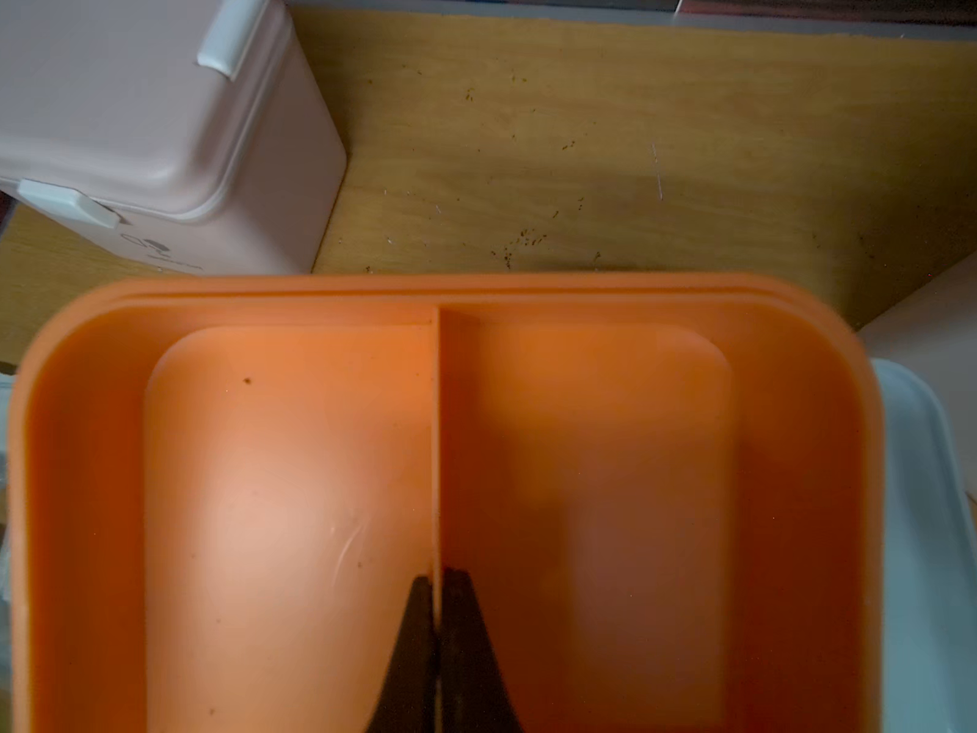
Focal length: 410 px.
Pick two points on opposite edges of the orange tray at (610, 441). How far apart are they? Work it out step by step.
Physical span ≈ 17.8 cm
Edges: (10, 503), (880, 503)
Span in the image = 880 - 10 = 870 px
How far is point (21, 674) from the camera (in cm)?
8.7
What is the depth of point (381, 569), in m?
0.12
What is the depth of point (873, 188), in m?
0.31
